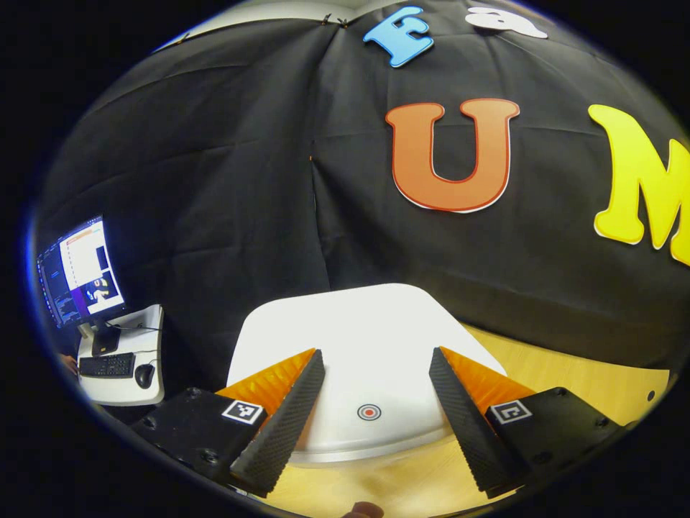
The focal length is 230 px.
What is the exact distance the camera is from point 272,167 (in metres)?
0.669

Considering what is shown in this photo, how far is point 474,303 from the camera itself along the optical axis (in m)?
0.461

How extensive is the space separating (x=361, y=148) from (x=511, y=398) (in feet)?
2.174

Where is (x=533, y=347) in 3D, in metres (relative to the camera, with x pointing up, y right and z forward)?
(-0.242, 0.436, 0.370)

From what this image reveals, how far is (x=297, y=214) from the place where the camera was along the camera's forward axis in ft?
2.464

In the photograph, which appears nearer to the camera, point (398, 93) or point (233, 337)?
point (398, 93)

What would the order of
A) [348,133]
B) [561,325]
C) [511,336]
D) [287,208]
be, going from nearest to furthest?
[561,325] < [511,336] < [348,133] < [287,208]

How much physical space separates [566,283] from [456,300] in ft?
0.893

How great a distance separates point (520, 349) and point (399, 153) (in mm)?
616

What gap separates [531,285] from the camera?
336 millimetres

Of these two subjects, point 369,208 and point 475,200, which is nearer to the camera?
point 475,200

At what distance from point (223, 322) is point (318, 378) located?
2.567 feet

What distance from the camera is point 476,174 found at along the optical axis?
372 millimetres

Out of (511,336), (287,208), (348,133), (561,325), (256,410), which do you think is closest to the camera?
(256,410)

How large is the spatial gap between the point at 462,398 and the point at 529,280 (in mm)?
399

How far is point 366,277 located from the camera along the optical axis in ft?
2.347

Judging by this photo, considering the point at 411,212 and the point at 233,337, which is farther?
the point at 233,337

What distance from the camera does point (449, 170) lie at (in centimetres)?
41.4

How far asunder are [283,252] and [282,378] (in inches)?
27.12

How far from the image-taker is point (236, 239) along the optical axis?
696 millimetres

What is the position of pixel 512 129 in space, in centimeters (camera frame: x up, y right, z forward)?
(28.6, 29.9, 27.9)

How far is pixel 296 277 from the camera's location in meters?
0.810

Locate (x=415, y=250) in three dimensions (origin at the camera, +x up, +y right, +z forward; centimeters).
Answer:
(2.5, 17.0, 53.5)
